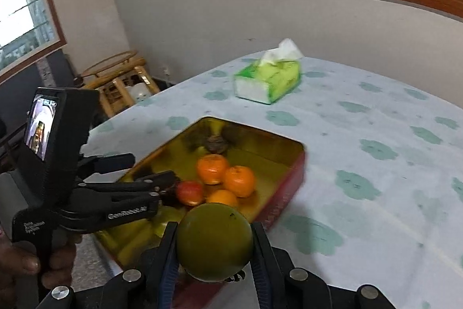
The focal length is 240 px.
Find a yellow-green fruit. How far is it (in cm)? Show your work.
Location: (214, 236)
Endpoints: (176, 242), (252, 242)
Apparent size = 252 - 176 = 76 px
True size: about 3.2 cm
Depth = focal length * true size / apparent size = 240 * 3.2 / 76 = 10.1 cm
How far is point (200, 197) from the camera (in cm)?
29.1
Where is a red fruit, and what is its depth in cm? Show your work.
Location: (188, 190)
Endpoints: (176, 193), (202, 193)
Apparent size = 202 - 176 = 26 px
True size: about 3.3 cm
Depth = focal length * true size / apparent size = 240 * 3.3 / 26 = 30.5 cm
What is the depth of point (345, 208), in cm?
25.1
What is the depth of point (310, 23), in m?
0.778
